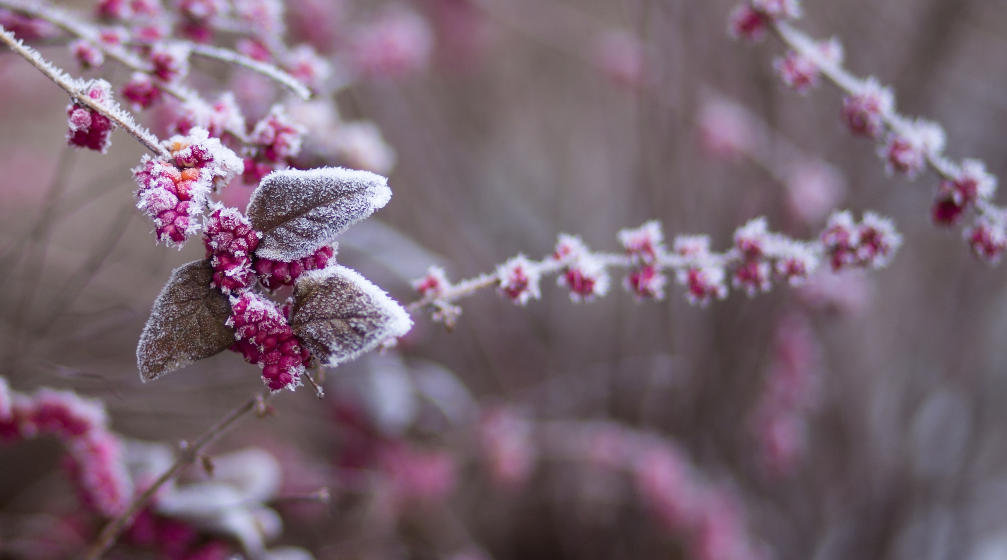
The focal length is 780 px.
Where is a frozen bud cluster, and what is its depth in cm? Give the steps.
Location: (182, 183)
Opposite edges: (154, 225), (215, 138)
Span in pixels = √((215 - 154)² + (225 - 138)²) = 106 px
True span ≈ 1.7 cm
Depth = focal length × true span / span in pixels = 780 × 1.7 / 106 = 12.5 cm
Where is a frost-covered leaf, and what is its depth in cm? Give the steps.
Location: (311, 208)
Opposite edges: (255, 228), (387, 181)
Span in pixels = √((387 - 255)² + (228 - 181)²) = 140 px
True span ≈ 2.3 cm
Depth = focal length × true span / span in pixels = 780 × 2.3 / 140 = 12.8 cm
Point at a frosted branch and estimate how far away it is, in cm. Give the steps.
Location: (681, 260)
Opposite edges: (415, 288), (898, 240)
Span in pixels = √((898 - 415)² + (288 - 240)²) = 485 px
True span ≈ 10.4 cm
Depth = focal length × true span / span in pixels = 780 × 10.4 / 485 = 16.7 cm
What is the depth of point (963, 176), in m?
0.171
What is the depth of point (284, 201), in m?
0.132
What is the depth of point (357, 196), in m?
0.130
